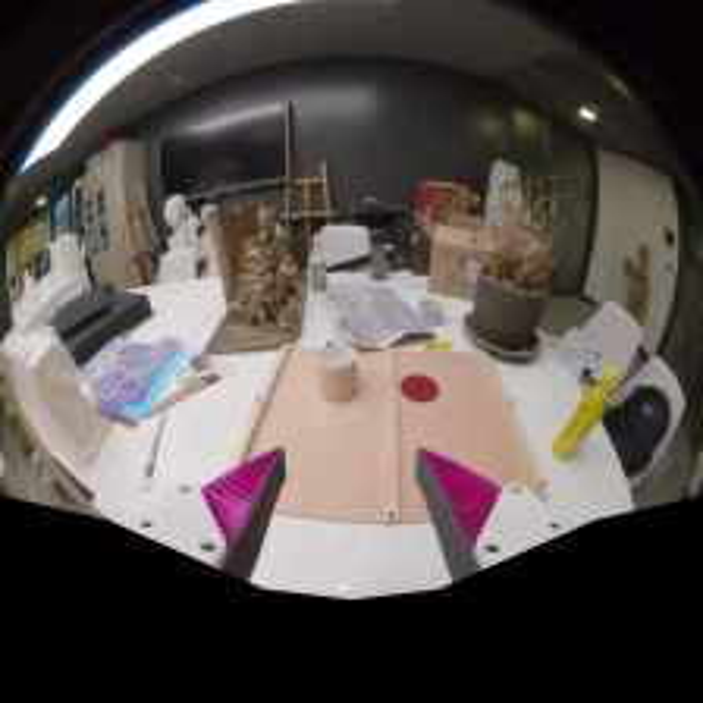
[request] Is point (519, 309) nearer to the camera than point (240, 196), or the other way round?
[reply] Point (519, 309).
[request] Is point (378, 494) nearer to the camera than point (331, 456), or the other way round?
[reply] Point (378, 494).
[request] Is point (378, 506) nearer to the camera than point (180, 155), or the other way round?
[reply] Point (378, 506).
[request] I want to know how far point (488, 161) is from the camera. No need to be exact.
[reply] 203 centimetres.
[request] What is the Euclidean distance between point (331, 456) and point (519, 309)? No need to be exact.
[reply] 58 centimetres.
